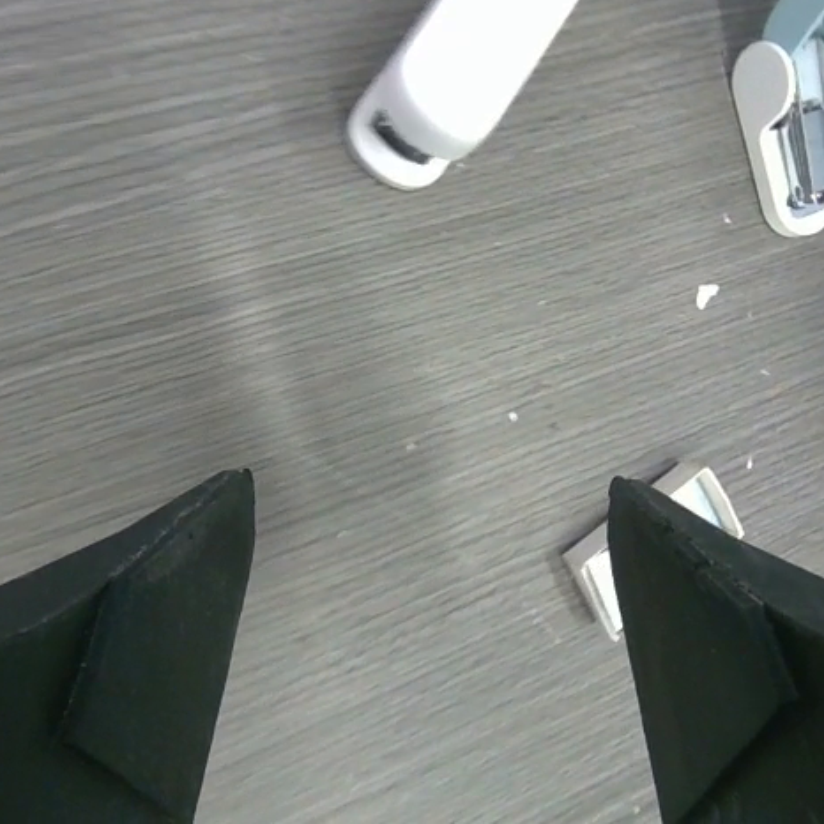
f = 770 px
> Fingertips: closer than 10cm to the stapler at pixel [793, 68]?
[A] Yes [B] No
[B] No
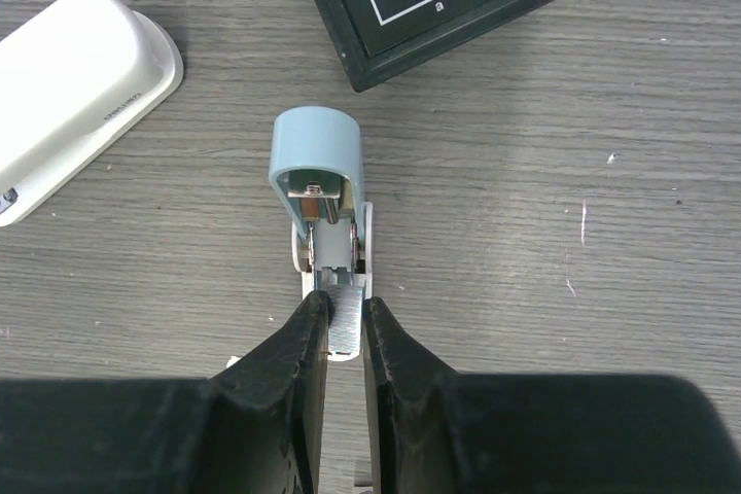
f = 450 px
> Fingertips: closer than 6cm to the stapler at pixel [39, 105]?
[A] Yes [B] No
[B] No
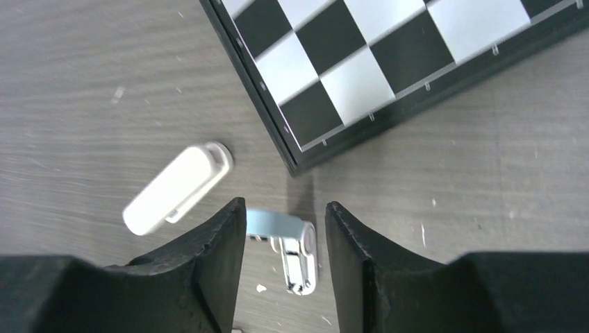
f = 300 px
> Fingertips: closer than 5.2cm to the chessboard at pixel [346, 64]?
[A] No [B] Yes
[A] No
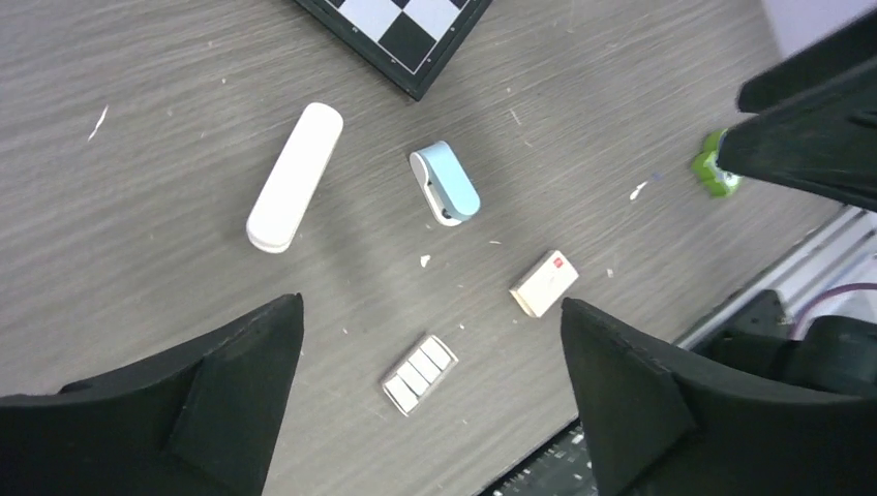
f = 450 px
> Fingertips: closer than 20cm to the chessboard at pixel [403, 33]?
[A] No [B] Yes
[A] No
